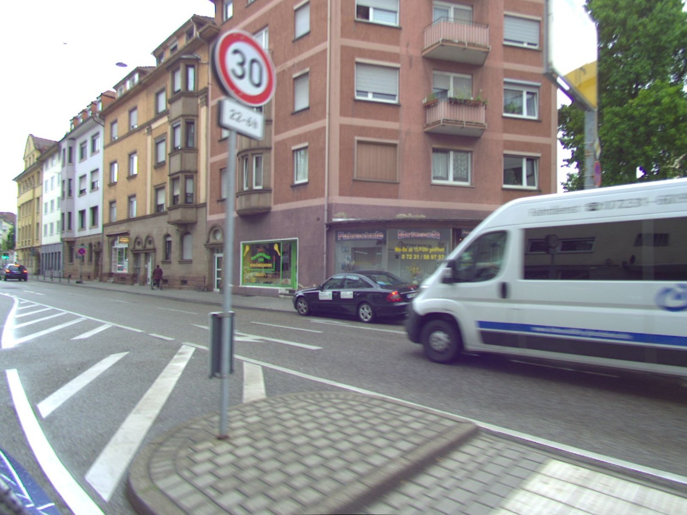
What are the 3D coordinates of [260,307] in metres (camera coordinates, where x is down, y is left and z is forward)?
(2.00, 3.40, 17.70)

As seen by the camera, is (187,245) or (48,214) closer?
(187,245)

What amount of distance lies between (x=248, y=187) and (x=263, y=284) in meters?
4.87

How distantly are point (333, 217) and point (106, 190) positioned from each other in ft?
92.4

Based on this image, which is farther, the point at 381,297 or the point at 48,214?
the point at 48,214

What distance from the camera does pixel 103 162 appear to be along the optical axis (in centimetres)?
3769

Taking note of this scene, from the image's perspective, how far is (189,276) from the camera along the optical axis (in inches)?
1023

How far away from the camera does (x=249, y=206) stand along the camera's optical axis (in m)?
20.6

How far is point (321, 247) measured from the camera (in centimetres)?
1785

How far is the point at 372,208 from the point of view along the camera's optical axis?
58.4 ft

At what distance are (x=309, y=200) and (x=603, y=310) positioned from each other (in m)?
14.5

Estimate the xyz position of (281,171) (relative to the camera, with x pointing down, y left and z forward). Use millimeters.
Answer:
(-3880, 2858, 19807)

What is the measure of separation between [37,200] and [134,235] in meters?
33.3

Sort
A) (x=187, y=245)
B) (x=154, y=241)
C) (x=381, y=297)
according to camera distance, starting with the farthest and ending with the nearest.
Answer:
(x=154, y=241)
(x=187, y=245)
(x=381, y=297)

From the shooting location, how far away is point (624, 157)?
781 inches

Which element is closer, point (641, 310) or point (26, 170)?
point (641, 310)

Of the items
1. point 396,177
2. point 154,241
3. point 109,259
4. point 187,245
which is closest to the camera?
point 396,177

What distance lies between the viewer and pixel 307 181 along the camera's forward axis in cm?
1870

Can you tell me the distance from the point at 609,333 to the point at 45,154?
66.7 m

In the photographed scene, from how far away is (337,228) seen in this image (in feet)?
55.9

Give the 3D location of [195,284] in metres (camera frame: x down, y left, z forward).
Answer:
(1.53, 8.69, 25.34)

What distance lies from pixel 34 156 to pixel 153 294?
44614mm

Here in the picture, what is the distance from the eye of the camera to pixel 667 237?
463cm
